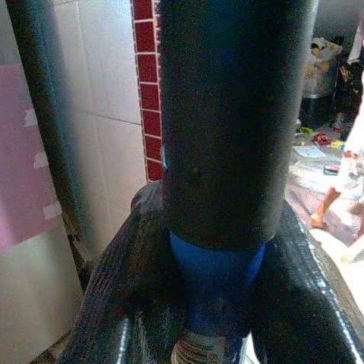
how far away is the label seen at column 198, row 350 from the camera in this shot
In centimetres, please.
7.6 centimetres
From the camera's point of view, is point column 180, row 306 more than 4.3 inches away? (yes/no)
no
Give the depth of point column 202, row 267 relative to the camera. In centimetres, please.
6.2 centimetres
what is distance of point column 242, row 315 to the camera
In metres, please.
0.070 metres
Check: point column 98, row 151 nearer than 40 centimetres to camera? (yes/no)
no
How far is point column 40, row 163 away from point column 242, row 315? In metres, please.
0.737 metres
